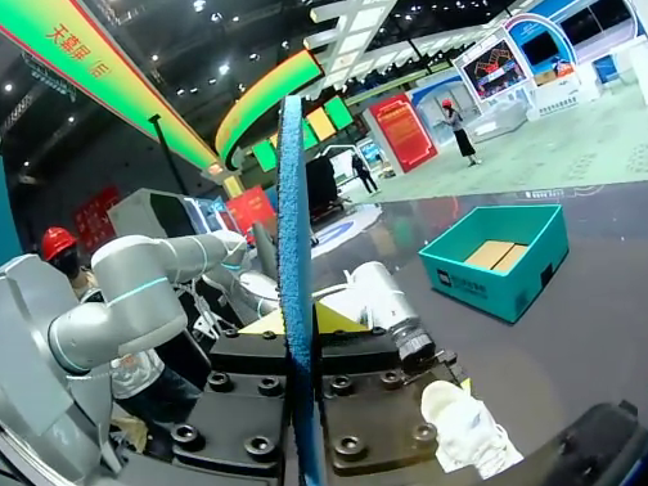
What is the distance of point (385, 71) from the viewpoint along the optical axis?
789.1 cm

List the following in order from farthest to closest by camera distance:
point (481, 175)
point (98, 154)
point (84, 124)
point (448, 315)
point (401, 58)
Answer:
1. point (401, 58)
2. point (98, 154)
3. point (84, 124)
4. point (481, 175)
5. point (448, 315)

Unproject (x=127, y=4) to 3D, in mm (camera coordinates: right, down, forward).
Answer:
(-3714, -4406, 2584)

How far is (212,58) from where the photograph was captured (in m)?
5.390

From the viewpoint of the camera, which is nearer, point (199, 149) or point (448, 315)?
point (448, 315)

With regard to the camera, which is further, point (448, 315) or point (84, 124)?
point (84, 124)

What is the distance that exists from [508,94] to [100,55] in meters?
9.162

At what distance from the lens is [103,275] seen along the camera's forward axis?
1.082 feet

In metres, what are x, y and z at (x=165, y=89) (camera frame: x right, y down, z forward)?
(-4.209, -3.974, 5.477)

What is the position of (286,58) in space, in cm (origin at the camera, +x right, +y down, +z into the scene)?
(-105.7, -540.8, 665.3)

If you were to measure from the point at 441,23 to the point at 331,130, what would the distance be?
233.40 inches

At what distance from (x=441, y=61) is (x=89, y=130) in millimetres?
11908

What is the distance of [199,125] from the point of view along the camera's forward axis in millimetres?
7472

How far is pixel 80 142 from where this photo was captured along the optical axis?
504.4 cm

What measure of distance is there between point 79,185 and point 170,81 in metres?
4.140

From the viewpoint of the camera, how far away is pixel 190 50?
4.764 meters

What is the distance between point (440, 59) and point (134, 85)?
391.09 inches

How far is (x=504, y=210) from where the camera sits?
72.5 cm

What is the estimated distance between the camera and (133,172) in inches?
246.79

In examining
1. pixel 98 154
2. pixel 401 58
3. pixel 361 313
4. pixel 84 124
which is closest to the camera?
pixel 361 313

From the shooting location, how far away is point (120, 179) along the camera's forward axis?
606.9 centimetres

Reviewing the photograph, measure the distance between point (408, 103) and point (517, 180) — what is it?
17.019ft
